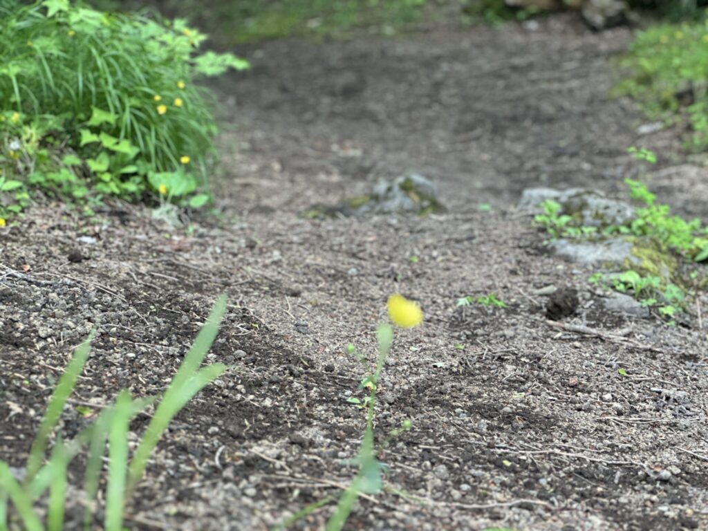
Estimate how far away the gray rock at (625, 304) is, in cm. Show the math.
Opposite edges: (601, 299), (648, 310)
Physical size ≈ 19.2 cm
Size in the image = √((648 − 601)² + (310 − 299)²) = 48 px
Focal length ≈ 720 px
Distance = focal length × physical size ÷ size in the image = 720 × 19.2 ÷ 48 = 288.0 cm
